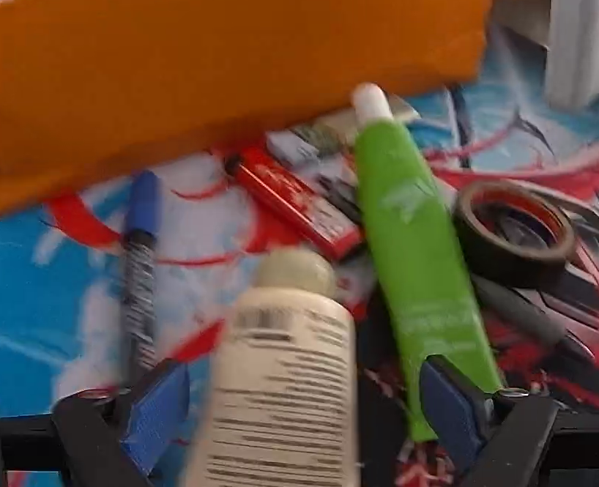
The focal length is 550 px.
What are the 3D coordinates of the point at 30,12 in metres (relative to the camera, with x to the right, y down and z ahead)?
(-0.103, -0.087, 0.176)

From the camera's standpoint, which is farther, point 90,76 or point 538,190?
point 538,190

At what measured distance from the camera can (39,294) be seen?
0.205 metres

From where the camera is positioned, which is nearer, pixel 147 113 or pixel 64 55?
pixel 64 55

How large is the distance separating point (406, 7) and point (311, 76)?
0.201ft

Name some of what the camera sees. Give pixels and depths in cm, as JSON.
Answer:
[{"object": "red lighter", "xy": [293, 195], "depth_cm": 23.3}, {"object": "green tube", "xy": [410, 236], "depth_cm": 20.0}, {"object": "open orange box", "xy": [205, 38], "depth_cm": 21.8}, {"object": "cream tube", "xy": [285, 389], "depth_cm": 13.0}, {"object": "blue pen", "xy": [140, 258], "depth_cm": 20.5}]

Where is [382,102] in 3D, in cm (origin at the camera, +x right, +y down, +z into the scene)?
(3.8, -6.4, 24.2)

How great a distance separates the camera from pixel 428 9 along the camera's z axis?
0.260 meters

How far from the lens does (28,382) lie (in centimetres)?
17.8

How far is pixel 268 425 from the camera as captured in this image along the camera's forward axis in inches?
4.89

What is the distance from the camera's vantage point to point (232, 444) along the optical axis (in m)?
0.122

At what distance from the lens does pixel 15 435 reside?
3.14 inches

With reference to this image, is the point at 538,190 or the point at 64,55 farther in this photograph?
the point at 538,190

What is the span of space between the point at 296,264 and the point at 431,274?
5.8cm

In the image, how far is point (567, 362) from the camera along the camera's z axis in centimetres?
18.6

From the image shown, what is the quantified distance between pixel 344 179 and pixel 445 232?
6.6 cm

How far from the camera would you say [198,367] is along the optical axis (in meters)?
0.186

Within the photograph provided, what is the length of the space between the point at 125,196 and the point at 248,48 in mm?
88
